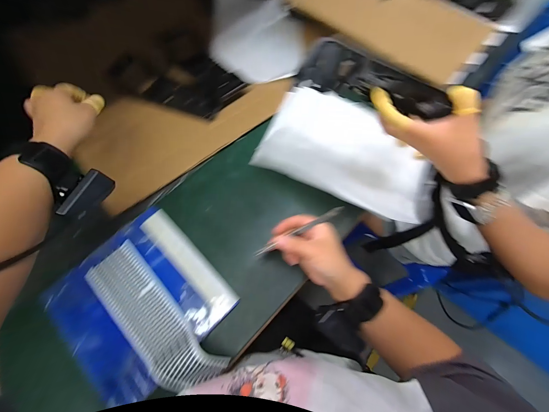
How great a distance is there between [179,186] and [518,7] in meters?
0.83

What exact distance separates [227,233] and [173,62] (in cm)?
41.2

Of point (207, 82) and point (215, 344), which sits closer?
point (215, 344)

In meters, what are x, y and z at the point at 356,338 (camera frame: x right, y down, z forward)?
(0.111, 0.179, 0.327)

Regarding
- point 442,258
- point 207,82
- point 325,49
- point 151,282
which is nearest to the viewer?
point 325,49

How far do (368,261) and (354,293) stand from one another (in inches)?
29.55

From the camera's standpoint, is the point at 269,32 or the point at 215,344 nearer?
the point at 215,344

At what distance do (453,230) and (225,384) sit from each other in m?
0.53

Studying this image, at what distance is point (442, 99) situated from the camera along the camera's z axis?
0.961 feet

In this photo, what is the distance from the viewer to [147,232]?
393 mm

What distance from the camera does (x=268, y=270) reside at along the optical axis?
376 millimetres

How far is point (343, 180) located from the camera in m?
0.39

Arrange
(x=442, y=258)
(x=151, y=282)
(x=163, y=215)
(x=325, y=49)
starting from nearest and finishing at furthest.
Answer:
(x=325, y=49)
(x=151, y=282)
(x=163, y=215)
(x=442, y=258)

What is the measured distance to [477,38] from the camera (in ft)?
1.68

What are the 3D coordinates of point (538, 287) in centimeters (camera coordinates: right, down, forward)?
(35.5, 10.9, 32.4)

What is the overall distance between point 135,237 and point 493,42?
0.80m

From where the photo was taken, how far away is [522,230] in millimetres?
315

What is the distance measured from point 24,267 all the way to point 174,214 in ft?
0.61

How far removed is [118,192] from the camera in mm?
444

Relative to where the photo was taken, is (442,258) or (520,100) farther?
(442,258)

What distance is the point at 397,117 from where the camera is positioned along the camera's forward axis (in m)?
0.30

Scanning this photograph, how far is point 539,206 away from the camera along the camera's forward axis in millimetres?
320

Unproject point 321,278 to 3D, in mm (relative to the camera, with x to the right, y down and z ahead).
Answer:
(64, 99, 332)
